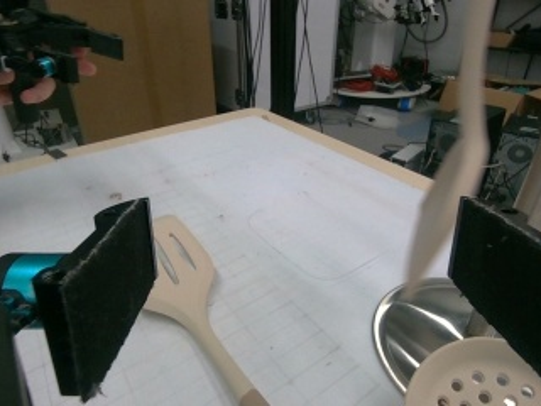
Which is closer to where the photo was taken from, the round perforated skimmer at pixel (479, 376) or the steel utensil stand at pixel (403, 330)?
That's the round perforated skimmer.

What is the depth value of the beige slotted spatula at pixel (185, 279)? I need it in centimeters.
31.7 centimeters, roughly.

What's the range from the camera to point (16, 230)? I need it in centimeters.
The camera is 42.4 centimeters from point (16, 230).

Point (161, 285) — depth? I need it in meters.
Roughly 0.310 meters from the viewpoint.

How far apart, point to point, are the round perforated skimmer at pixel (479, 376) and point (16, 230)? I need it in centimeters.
Best guess: 47.4 centimeters.

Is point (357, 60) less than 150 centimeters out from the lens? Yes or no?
no

